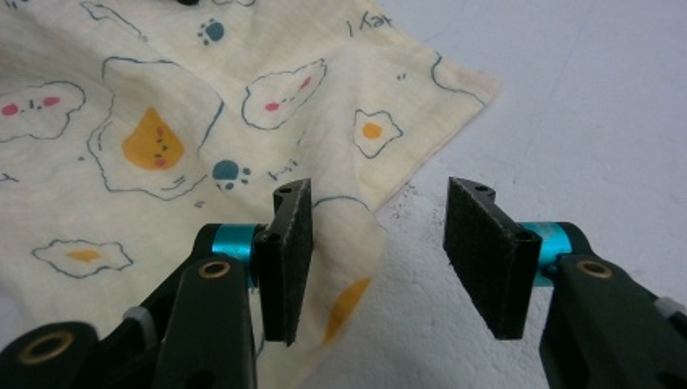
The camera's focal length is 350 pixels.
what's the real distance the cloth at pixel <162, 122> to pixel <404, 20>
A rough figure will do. About 0.16 meters.
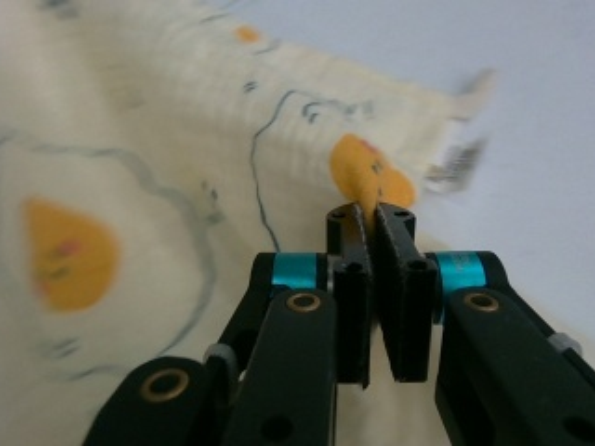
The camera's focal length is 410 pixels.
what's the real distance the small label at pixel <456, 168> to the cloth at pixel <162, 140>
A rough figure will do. About 0.12 meters.
